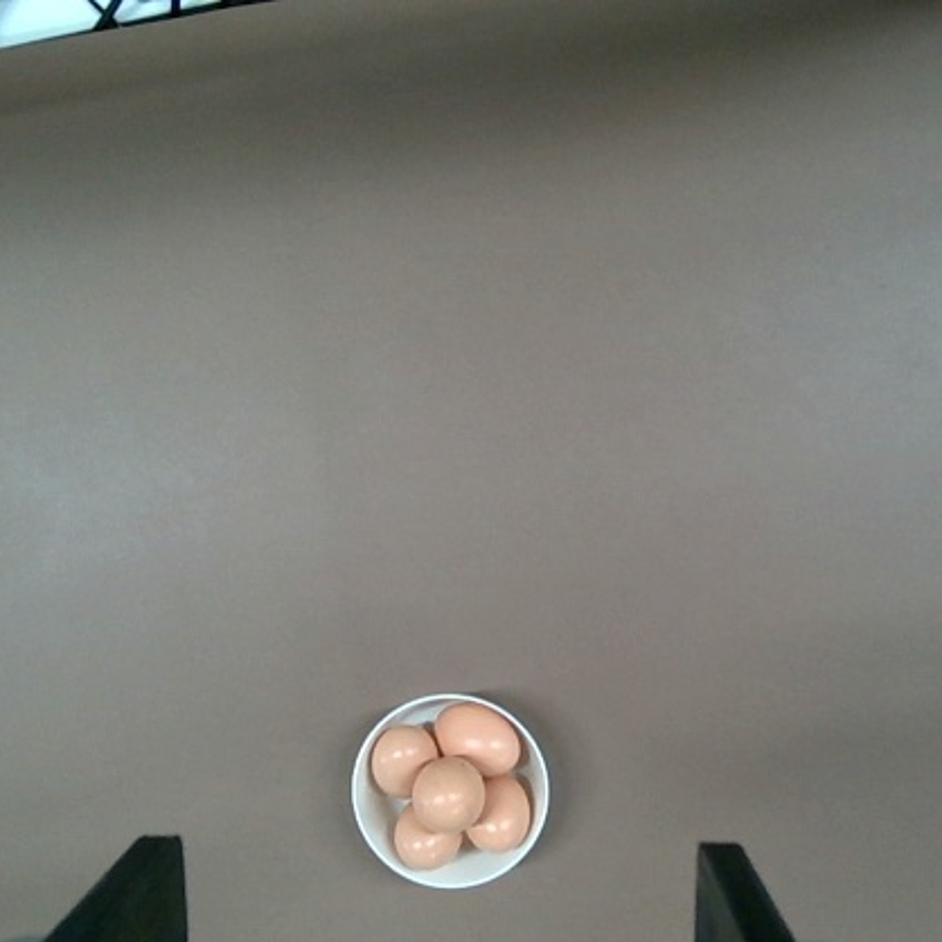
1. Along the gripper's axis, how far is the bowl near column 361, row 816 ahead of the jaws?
About 35.1 cm
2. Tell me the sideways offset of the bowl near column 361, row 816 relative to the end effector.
Left: 7.3 cm
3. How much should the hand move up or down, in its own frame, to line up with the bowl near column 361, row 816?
Down: 14.7 cm
